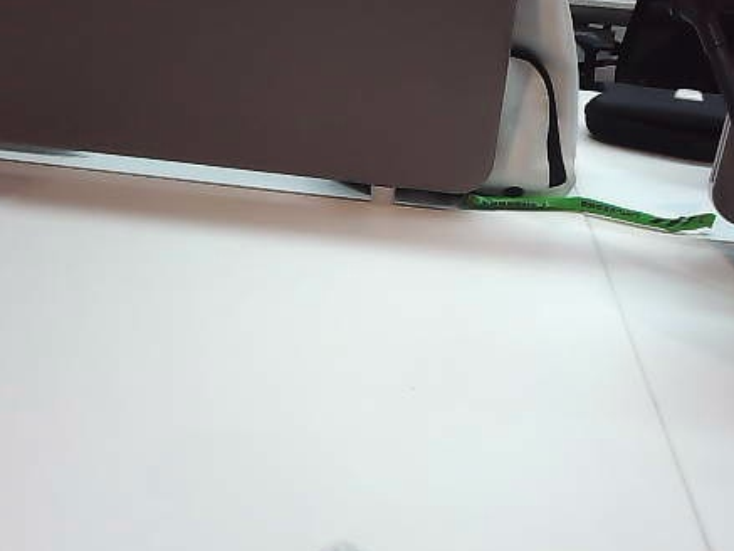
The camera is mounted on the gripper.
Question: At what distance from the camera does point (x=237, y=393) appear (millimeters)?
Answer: 432 millimeters

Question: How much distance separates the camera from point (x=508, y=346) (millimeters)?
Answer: 500 millimeters

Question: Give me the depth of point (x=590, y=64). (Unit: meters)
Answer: 3.476 meters

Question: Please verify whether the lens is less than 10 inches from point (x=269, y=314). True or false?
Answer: false

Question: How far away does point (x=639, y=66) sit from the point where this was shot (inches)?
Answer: 124.1 inches

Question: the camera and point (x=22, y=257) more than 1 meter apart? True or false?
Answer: false

